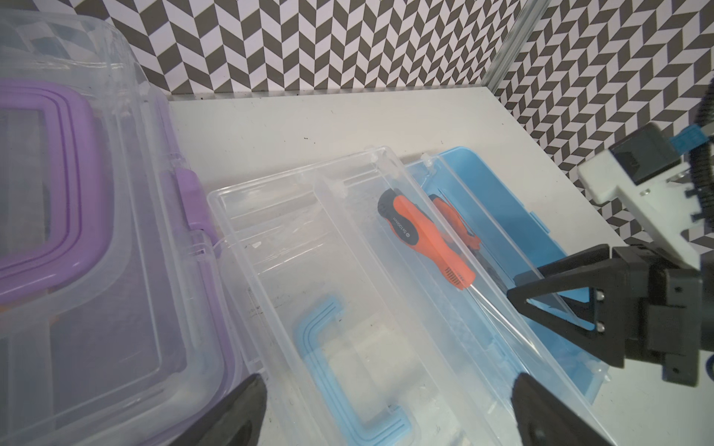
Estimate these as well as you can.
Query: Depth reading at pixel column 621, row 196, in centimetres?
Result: 17.2 cm
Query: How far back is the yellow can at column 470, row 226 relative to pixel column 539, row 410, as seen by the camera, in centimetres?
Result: I can't find the yellow can in this picture.
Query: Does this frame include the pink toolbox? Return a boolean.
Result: false
